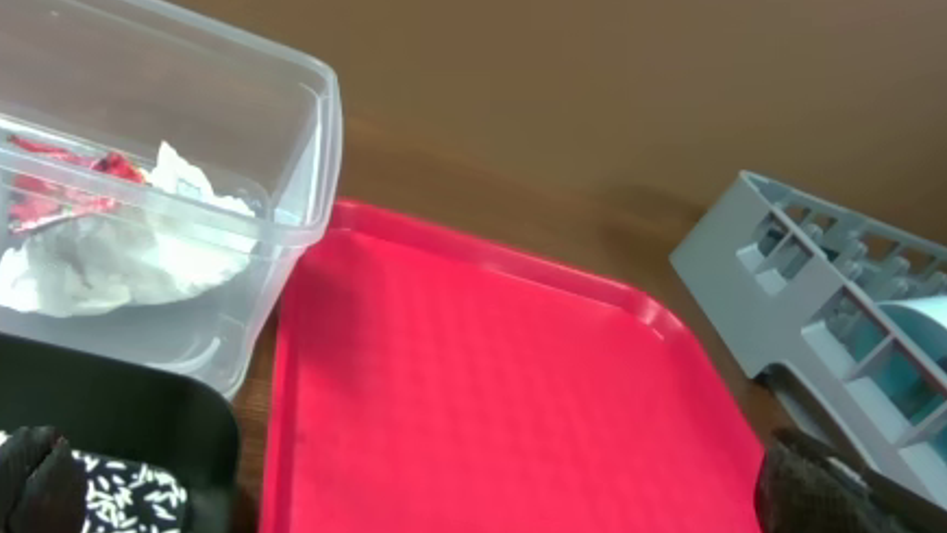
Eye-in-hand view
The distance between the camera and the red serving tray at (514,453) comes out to 35 centimetres.
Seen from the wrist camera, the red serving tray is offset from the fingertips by 5 centimetres right.
